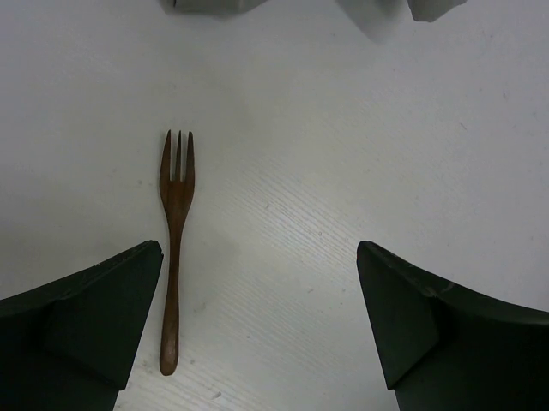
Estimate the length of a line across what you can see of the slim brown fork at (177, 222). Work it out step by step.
Actual span ≈ 14.8 cm
Edges: (177, 146), (177, 364)
Span in the image = 364 - 146 = 218 px
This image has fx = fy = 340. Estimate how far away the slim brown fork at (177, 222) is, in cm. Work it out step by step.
Distance = focal length * actual span / span in the image = 340 * 14.8 / 218 = 23.1 cm
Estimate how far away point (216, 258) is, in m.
0.239
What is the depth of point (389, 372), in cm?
11.1
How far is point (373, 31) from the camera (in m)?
0.286
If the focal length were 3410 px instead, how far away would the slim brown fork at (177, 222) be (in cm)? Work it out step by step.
Distance = focal length * actual span / span in the image = 3410 * 14.8 / 218 = 231.5 cm
